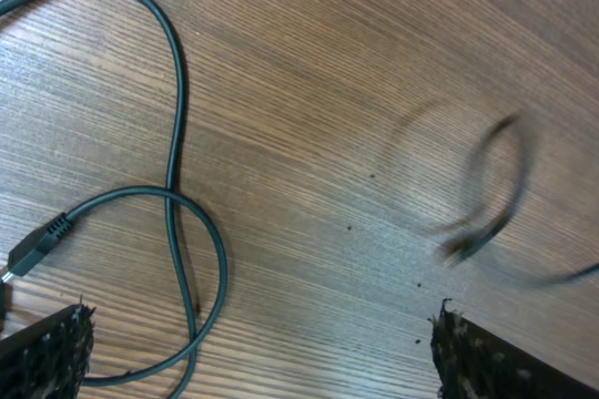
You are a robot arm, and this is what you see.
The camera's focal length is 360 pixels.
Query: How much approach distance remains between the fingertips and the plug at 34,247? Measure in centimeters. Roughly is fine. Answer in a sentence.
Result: The plug at 34,247 is 10 cm ahead.
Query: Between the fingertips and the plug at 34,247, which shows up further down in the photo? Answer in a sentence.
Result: The fingertips are further down in the photo.
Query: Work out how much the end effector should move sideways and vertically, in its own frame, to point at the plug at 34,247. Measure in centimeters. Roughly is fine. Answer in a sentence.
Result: You'd move 14 cm to the left and 4 cm down.
